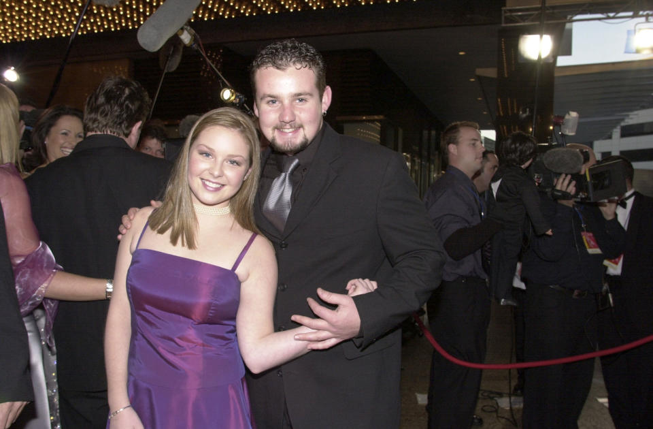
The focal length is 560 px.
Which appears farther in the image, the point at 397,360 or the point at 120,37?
the point at 120,37

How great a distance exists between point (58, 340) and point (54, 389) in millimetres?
207

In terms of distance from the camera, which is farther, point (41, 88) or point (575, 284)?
point (41, 88)

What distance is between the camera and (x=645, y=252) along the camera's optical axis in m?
3.34

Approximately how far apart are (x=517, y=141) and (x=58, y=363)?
2.69 m

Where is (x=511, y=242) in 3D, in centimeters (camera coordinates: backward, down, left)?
(-334, 17, -111)

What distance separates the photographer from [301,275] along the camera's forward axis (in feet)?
5.39

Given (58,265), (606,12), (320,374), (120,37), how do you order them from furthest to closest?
(120,37), (606,12), (58,265), (320,374)

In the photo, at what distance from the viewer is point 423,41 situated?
811 cm

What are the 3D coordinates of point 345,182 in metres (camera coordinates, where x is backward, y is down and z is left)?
(-1.67, -0.09, -0.06)

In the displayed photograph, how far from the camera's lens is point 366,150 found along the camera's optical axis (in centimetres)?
171

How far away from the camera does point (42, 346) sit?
198 cm

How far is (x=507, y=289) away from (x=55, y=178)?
255 centimetres

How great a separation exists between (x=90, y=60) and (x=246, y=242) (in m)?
8.50

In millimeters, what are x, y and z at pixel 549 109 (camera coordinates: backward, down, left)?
(-6391, -1195, -2549)

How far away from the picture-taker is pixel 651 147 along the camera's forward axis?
19.2ft

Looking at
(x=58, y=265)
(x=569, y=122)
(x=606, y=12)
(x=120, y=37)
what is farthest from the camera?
(x=120, y=37)

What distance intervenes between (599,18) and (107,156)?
5.34 metres

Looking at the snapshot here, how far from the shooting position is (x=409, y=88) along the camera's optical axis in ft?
39.6

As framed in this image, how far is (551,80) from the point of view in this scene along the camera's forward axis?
6422 mm

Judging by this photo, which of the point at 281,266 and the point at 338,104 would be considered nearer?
the point at 281,266

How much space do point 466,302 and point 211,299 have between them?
7.39 ft

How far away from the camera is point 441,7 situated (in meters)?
6.65
